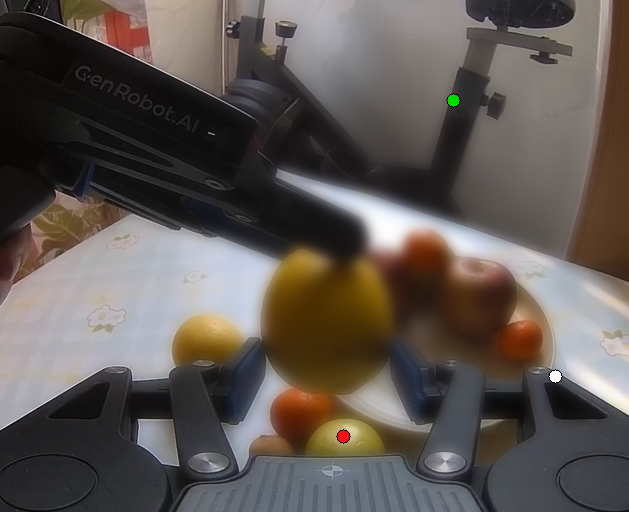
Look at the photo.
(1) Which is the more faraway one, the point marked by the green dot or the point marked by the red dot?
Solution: point marked by the green dot
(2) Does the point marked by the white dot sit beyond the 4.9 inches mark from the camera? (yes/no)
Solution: No
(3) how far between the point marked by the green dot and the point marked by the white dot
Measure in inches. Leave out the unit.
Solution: 29.5
